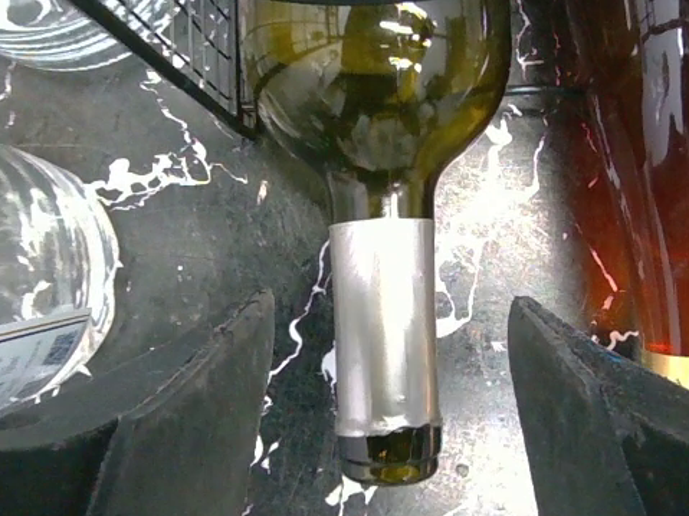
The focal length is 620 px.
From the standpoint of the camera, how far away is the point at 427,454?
0.527ft

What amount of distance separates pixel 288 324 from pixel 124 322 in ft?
0.19

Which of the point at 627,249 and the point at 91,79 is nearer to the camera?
the point at 627,249

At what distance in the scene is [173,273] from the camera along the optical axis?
0.735 ft

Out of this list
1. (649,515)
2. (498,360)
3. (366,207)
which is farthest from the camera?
(498,360)

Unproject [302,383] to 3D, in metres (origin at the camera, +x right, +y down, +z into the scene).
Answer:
(-0.014, 0.044, 0.222)

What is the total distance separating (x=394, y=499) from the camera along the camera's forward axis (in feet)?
0.72

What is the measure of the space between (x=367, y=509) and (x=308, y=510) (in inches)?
0.81

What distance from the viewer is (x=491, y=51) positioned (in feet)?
0.52

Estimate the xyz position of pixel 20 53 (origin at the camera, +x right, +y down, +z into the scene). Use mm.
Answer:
(-102, -65, 202)

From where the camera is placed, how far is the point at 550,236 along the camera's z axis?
0.22 m

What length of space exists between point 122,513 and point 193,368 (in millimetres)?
29

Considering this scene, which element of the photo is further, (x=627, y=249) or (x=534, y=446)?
(x=627, y=249)

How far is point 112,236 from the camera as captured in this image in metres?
0.22

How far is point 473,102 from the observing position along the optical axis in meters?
0.16

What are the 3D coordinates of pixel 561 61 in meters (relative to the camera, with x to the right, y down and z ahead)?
(0.079, -0.072, 0.218)

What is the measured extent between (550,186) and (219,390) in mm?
152

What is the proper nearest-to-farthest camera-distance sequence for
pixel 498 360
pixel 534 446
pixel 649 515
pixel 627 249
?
pixel 649 515 → pixel 534 446 → pixel 627 249 → pixel 498 360

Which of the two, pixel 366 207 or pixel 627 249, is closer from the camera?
pixel 366 207

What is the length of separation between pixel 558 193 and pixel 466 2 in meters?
0.09

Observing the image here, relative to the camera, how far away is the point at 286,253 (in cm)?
22.2

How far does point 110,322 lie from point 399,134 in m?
0.12

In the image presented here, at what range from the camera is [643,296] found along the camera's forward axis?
174 mm
